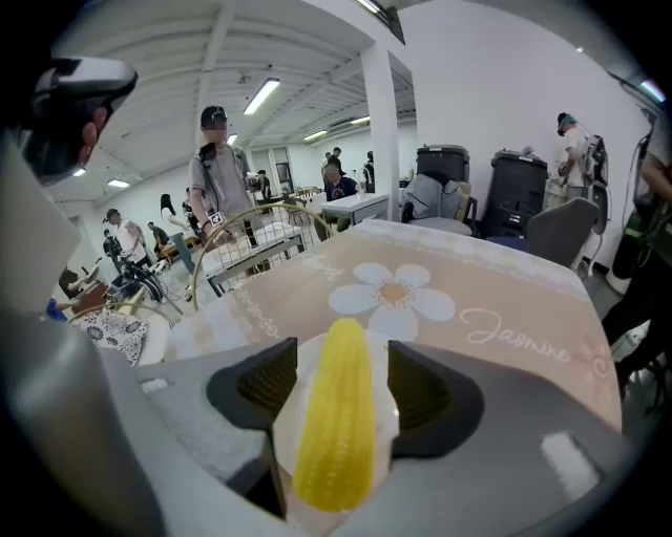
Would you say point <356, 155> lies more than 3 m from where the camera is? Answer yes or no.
Yes
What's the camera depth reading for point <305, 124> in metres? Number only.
3.7
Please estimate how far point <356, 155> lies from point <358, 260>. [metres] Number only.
5.8
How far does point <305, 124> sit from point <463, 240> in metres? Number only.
5.5
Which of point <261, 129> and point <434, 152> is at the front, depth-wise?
point <434, 152>
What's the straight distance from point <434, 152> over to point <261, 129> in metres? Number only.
4.4
